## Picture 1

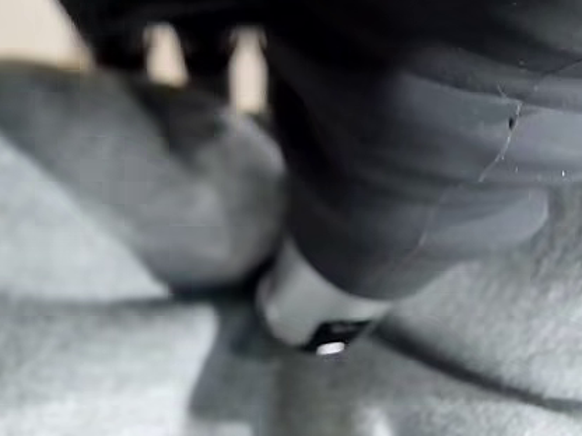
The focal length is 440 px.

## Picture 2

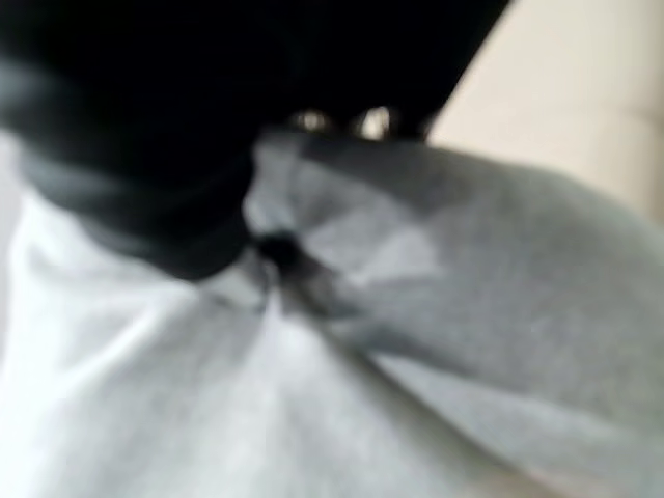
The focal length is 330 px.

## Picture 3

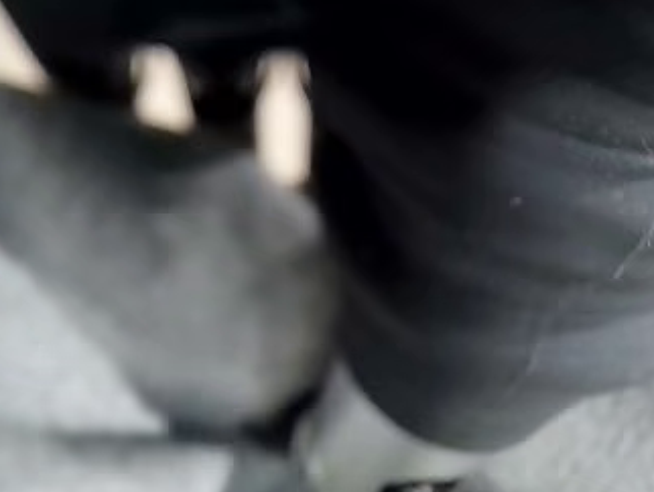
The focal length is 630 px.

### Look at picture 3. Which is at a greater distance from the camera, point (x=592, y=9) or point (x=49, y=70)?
point (x=49, y=70)

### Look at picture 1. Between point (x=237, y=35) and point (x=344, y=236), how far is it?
approx. 0.055 m

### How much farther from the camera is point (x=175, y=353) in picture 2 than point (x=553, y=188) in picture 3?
0.036 m

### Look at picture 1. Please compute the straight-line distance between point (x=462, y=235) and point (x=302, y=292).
approx. 0.029 m

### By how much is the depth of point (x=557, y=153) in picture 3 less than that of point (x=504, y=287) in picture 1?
0.025 m

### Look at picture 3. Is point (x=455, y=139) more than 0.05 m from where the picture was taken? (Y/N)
Y

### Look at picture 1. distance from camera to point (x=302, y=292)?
approx. 0.081 m

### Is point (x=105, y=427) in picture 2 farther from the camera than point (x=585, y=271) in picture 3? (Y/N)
Y

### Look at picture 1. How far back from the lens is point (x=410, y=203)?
approx. 0.070 m

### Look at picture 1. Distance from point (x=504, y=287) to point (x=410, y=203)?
approx. 0.032 m

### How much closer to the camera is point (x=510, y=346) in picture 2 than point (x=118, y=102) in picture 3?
0.021 m

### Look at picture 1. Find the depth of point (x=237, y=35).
approx. 0.099 m

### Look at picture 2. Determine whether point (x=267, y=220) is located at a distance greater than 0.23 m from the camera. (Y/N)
N

